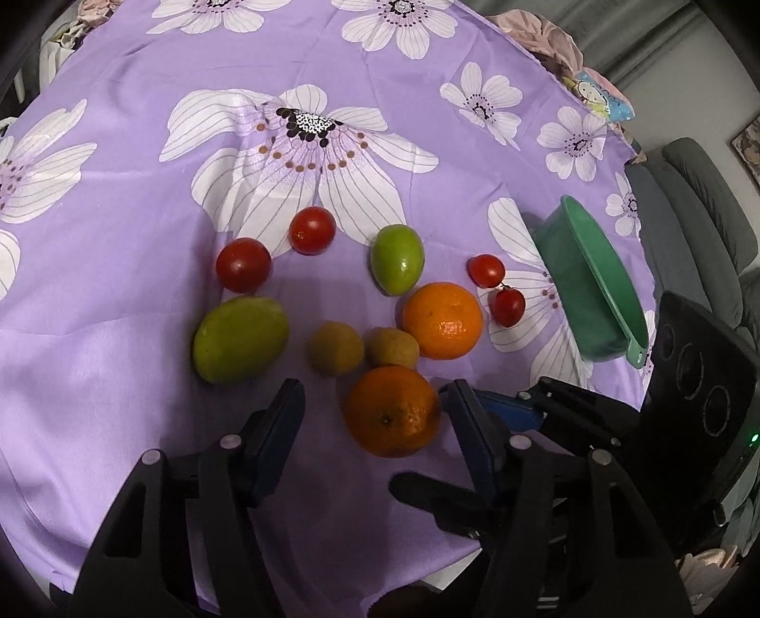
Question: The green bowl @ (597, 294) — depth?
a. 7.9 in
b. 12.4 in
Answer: a.

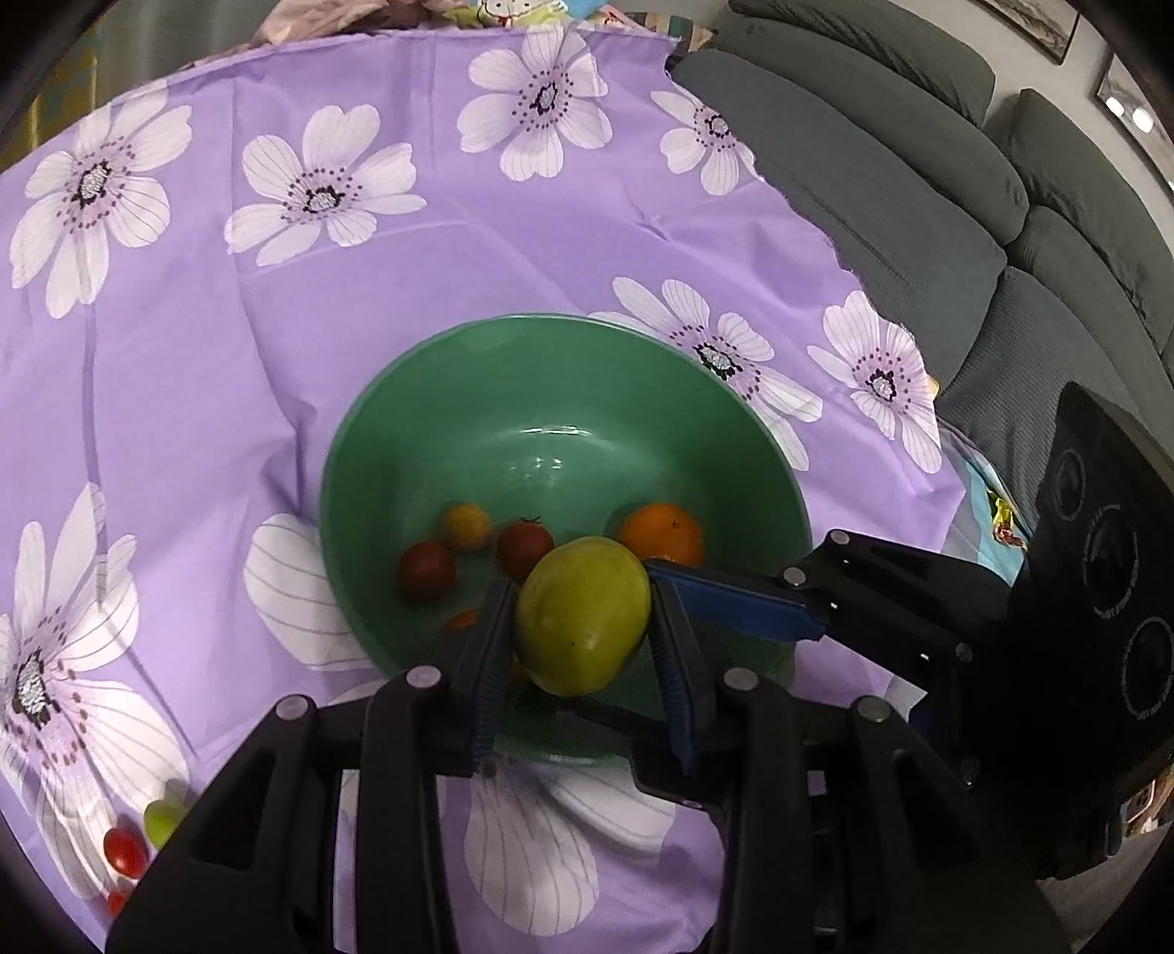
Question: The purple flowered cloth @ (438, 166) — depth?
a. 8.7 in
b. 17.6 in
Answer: b.

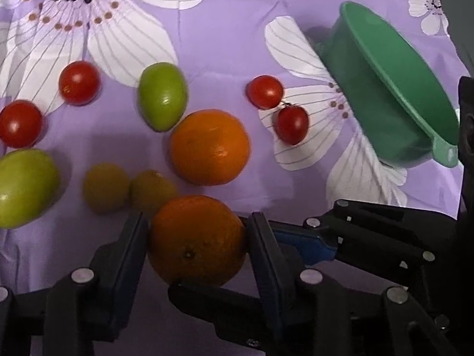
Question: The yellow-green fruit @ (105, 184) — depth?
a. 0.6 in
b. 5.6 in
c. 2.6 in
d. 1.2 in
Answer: b.

